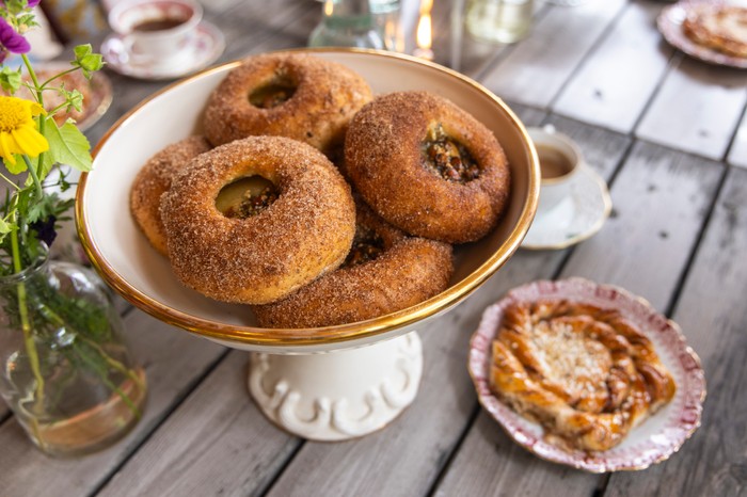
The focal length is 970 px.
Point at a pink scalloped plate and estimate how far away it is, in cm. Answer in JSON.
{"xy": [644, 434], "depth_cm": 64.4}
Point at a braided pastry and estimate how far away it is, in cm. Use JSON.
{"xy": [577, 371], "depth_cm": 66.9}
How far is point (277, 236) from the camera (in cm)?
56.1
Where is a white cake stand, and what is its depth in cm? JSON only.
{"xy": [300, 359], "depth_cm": 65.9}
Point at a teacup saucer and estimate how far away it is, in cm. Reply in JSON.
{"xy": [170, 70], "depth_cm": 98.0}
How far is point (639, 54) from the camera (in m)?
1.03
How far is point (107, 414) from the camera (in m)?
0.66
